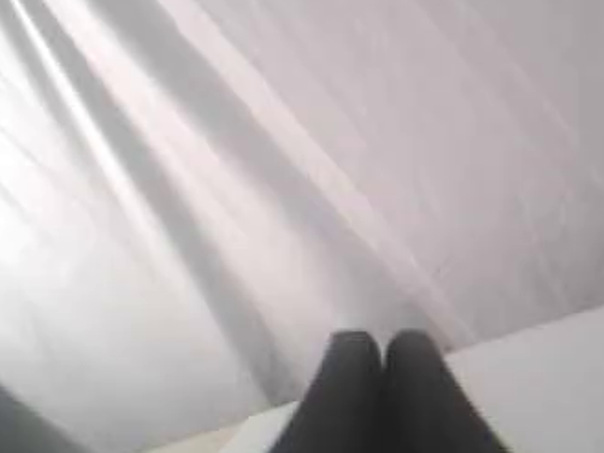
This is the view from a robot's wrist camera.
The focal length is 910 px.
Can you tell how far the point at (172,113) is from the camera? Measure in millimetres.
The point at (172,113) appears at a camera distance of 1267 mm.
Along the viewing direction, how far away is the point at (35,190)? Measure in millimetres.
From where the picture was taken, the point at (35,190) is about 1560 mm away.
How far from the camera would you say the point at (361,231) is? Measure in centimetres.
The estimated depth of the point at (361,231) from the camera is 122.1 cm.
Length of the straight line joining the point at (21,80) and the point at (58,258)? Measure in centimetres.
Straight-line distance, the point at (21,80) to the point at (58,258): 37.1 cm.
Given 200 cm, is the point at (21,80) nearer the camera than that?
yes
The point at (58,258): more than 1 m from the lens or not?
yes
